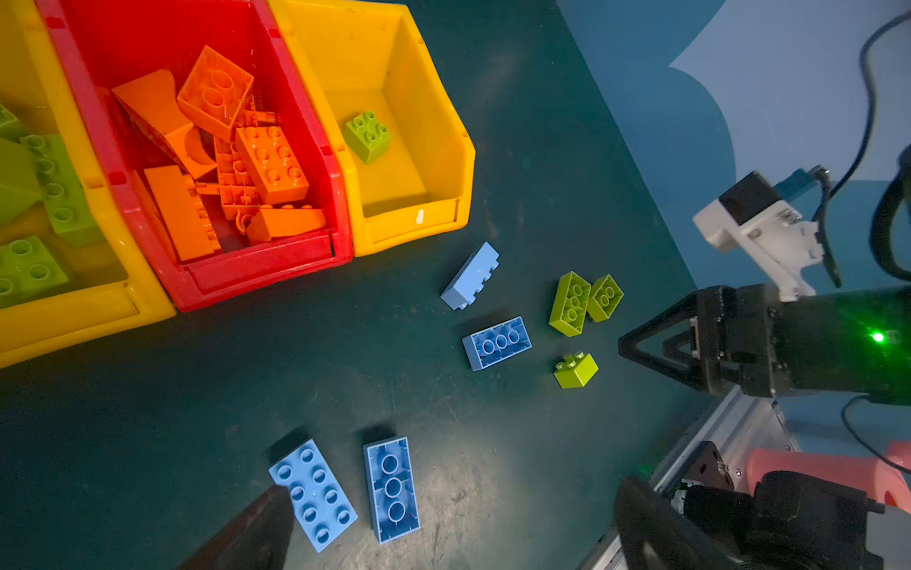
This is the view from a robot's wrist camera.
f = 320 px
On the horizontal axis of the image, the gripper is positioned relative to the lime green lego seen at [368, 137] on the right.
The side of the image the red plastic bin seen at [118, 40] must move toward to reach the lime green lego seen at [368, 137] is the right.
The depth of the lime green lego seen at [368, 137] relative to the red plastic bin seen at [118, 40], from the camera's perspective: farther.
